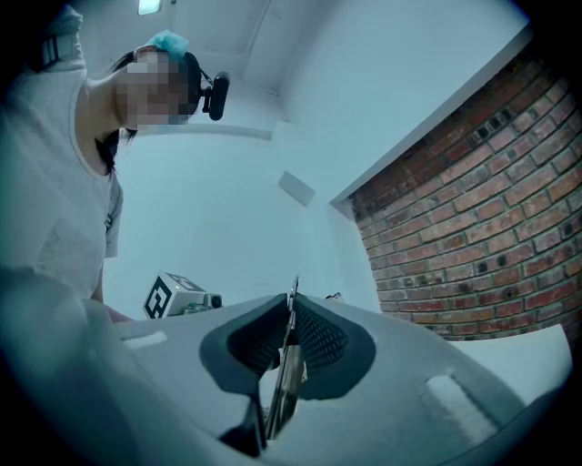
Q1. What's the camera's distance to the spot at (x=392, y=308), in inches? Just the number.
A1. 21

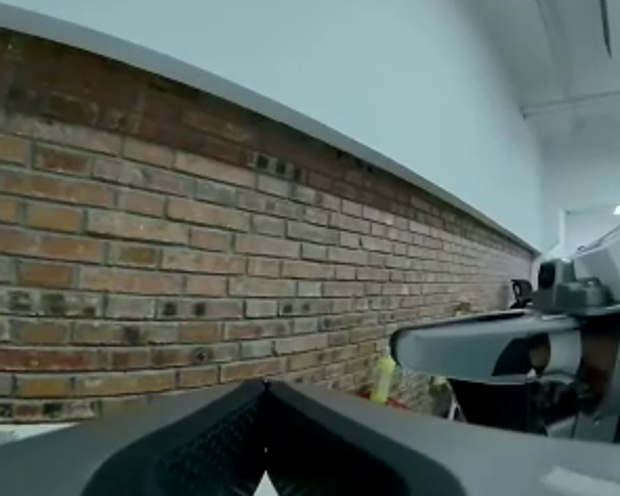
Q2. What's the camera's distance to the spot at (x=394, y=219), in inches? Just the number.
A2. 51

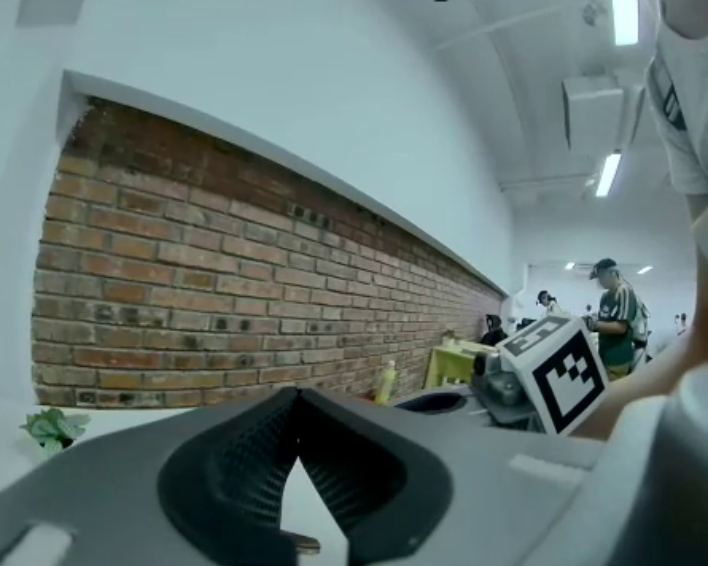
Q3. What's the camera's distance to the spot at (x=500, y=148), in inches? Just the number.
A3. 106

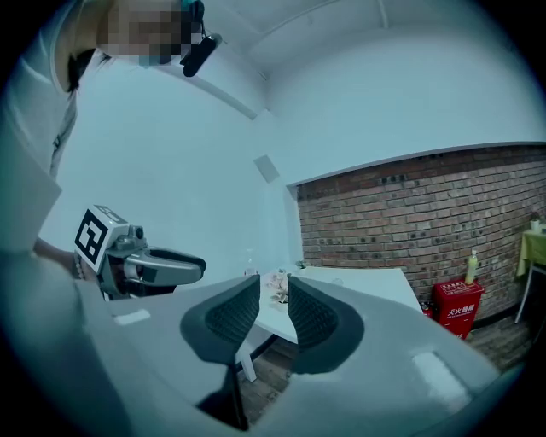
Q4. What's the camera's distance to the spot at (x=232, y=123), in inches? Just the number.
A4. 35

